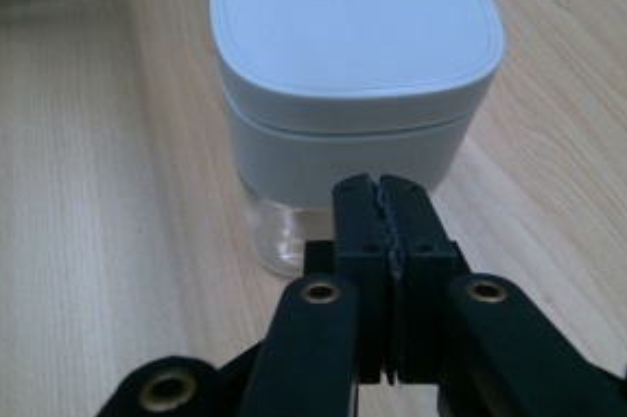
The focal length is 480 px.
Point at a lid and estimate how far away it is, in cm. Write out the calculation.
Pixel: (357, 27)
Endpoints: (213, 26), (499, 26)
Size in pixels = 499 − 213 = 286 px
True size ≈ 7.3 cm
Distance from the camera = focal length × true size / size in pixels = 480 × 7.3 / 286 = 12.3 cm
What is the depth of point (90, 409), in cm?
17.0
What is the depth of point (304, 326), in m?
0.07
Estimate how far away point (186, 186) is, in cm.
22.0
